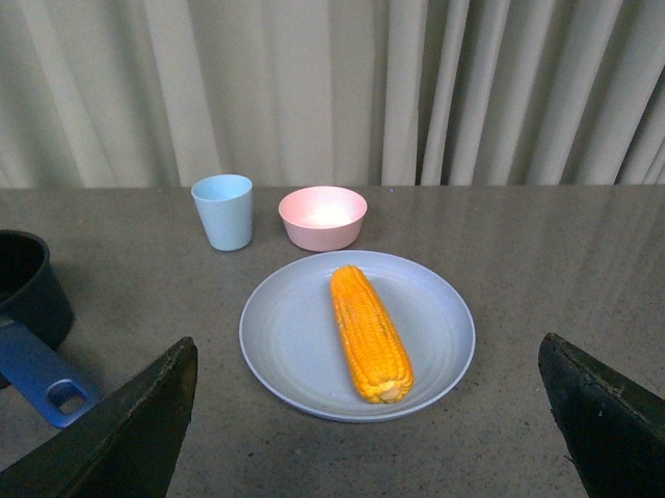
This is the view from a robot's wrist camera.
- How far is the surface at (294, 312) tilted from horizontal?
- Approximately 11°.
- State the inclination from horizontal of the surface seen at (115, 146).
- Approximately 86°.
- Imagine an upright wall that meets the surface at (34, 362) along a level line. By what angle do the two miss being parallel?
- Approximately 86°.
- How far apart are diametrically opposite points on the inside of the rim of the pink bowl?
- Approximately 11 cm.
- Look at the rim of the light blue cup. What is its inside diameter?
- Approximately 7 cm.
